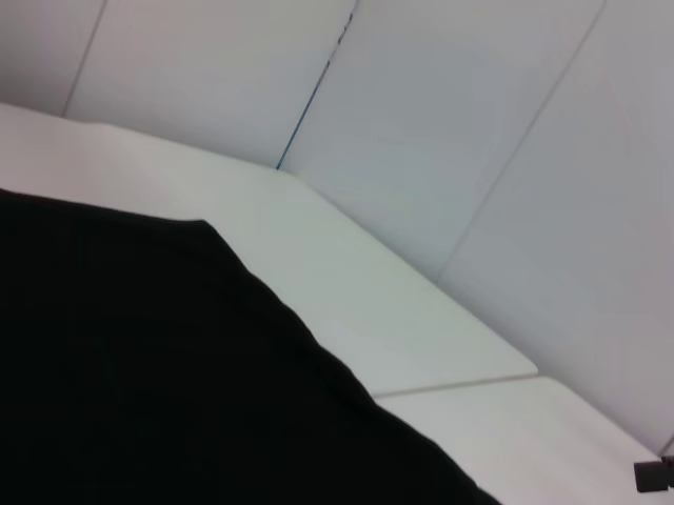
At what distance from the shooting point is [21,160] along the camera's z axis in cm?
64.9

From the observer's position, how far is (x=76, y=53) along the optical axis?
83.5cm

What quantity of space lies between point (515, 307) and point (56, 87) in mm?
677

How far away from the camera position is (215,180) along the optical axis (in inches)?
35.61

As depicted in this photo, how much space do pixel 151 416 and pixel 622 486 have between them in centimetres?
48.3

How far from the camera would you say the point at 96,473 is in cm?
32.7

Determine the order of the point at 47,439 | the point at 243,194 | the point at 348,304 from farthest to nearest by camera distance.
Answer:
1. the point at 243,194
2. the point at 348,304
3. the point at 47,439

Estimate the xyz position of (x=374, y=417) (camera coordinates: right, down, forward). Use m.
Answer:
(0.034, 0.125, 0.497)

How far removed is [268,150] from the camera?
111.7cm

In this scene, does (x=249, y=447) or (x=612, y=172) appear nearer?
(x=249, y=447)

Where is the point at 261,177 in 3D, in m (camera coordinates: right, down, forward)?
(-0.110, -0.127, 1.037)

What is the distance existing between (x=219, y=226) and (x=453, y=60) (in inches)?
18.07

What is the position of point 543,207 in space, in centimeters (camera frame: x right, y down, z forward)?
(28.7, -6.4, 86.5)

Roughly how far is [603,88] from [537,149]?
0.357ft

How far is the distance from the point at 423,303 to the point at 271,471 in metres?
0.494

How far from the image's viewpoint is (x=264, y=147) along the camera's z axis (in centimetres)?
110.9

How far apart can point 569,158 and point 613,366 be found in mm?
272

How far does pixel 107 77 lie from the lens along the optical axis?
88.4 centimetres

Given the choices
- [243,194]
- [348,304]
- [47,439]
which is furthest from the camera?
[243,194]

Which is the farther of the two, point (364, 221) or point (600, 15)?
point (364, 221)

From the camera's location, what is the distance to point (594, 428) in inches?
28.99

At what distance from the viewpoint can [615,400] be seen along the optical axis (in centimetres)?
79.8

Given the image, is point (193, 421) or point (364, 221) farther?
point (364, 221)
